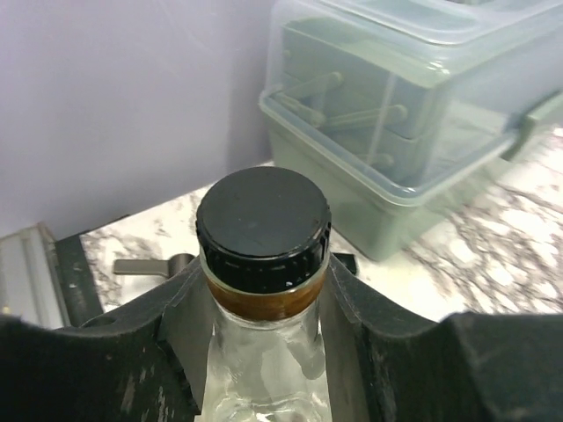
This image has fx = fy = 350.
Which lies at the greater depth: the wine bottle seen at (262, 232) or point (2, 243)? I think point (2, 243).
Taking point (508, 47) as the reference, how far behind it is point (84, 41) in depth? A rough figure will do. Point (84, 41) sits 5 cm further back.
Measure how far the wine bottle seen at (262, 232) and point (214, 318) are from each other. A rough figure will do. They're about 5 cm apart.
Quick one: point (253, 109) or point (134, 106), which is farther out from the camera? Point (253, 109) is the farther one.
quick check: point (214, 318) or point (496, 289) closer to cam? The closer one is point (214, 318).
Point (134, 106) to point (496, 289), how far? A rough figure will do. Somewhere around 43 cm.
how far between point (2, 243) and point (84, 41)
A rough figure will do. The distance is about 24 cm.
